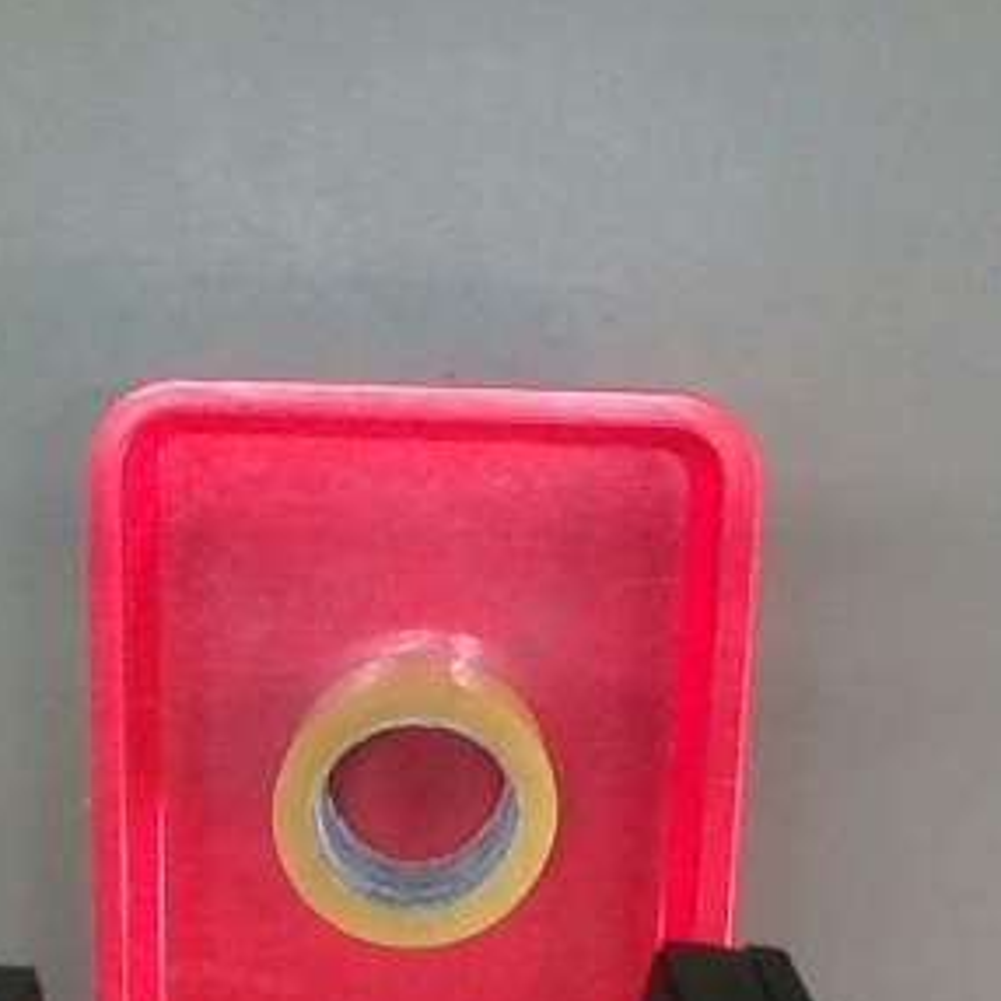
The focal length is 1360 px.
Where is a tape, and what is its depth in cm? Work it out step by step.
Location: (383, 897)
Opposite edges: (416, 652), (416, 946)
Size in the image = 946 − 652 = 294 px
Physical size ≈ 11.9 cm
Depth = focal length × physical size / size in the image = 1360 × 11.9 / 294 = 55.0 cm
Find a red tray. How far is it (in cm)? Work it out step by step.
Location: (547, 544)
Opposite edges: (95, 768), (736, 783)
Size in the image = √((736 − 95)² + (783 − 768)²) = 641 px
Physical size ≈ 26.3 cm
Depth = focal length × physical size / size in the image = 1360 × 26.3 / 641 = 55.8 cm
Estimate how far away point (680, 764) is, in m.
0.58
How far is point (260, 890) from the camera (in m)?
0.59
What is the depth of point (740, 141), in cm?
54.2
